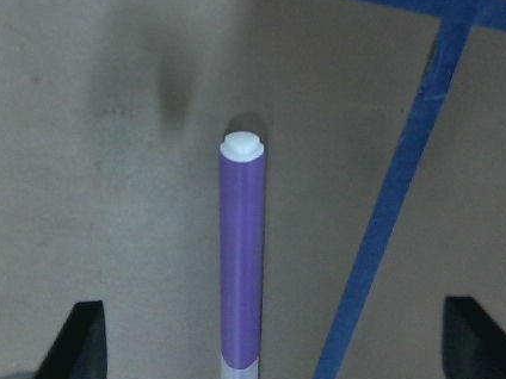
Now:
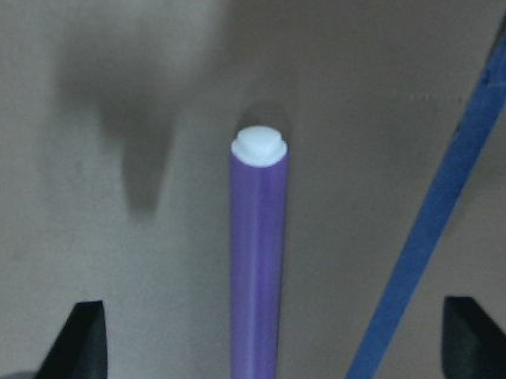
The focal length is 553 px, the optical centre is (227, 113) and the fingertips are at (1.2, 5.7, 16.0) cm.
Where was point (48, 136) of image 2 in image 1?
[74, 140]
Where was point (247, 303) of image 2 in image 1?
[234, 281]
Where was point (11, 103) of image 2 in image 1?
[46, 113]
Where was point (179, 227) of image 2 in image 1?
[179, 216]
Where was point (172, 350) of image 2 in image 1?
[172, 327]
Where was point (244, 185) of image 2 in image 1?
[229, 178]
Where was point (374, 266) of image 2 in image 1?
[340, 251]
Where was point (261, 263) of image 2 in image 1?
[244, 245]
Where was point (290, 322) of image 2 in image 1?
[272, 301]
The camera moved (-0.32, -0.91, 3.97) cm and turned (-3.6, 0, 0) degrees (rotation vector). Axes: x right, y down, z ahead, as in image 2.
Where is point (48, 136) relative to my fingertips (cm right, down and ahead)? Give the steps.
Same point in image 1: (74, 140)
Lens distortion: small
With the camera's turn undone = (74, 140) rotated by (3.6, 0, 0) degrees = (74, 105)
Parallax in y = 105 - 136 = -31 px
Pixels from centre = 105 - 113 = -8 px
Depth = (focal length · move down - pixels from centre · move ahead) / parallax = (553 · (-0.91) - (-8) · 3.97) / (-31) = (-503.23 - (-31.76)) / (-31) = -471.47 / (-31) = 15.2 cm
Right of the camera = (x - centre x) · depth / focal length = (48 - 227) · 15.2 / 553 = -4.9 cm
Down from the camera = (y - centre y) · depth / focal length = (136 - 113) · 15.2 / 553 = 0.6 cm
Offset = (right, down, depth) - fingertips = (-4.9, 0.6, 15.2) - (1.2, 5.7, 16.0) = (-6.1, -5.1, -0.8) cm
If I closed now, would that point be between the fingertips? no
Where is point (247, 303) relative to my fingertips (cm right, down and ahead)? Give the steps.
Same point in image 1: (234, 281)
Lens distortion: small
With the camera's turn undone = (234, 281) rotated by (3.6, 0, 0) degrees = (234, 244)
Parallax in y = 244 - 303 = -59 px
Pixels from centre = 244 - 113 = 131 px
Depth = (focal length · move down - pixels from centre · move ahead) / parallax = (553 · (-0.91) - 131 · 3.97) / (-59) = (-503.23 - 520.07) / (-59) = -1023.3 / (-59) = 17.3 cm
Right of the camera = (x - centre x) · depth / focal length = (247 - 227) · 17.3 / 553 = 0.6 cm
Down from the camera = (y - centre y) · depth / focal length = (303 - 113) · 17.3 / 553 = 5.9 cm
Offset = (right, down, depth) - fingertips = (0.6, 5.9, 17.3) - (1.2, 5.7, 16.0) = (-0.6, 0.2, 1.3) cm
If I closed now, would that point be between the fingertips? maybe
